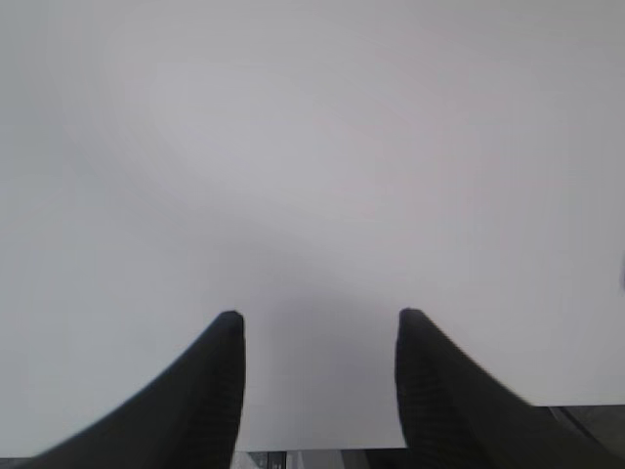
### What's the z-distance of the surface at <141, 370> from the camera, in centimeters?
27.9

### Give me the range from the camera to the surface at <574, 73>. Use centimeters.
29.6

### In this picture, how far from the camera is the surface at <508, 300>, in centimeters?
29.7

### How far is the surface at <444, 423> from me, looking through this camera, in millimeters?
84

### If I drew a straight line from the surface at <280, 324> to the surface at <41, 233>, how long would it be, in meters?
0.145

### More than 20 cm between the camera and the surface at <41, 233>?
Yes.

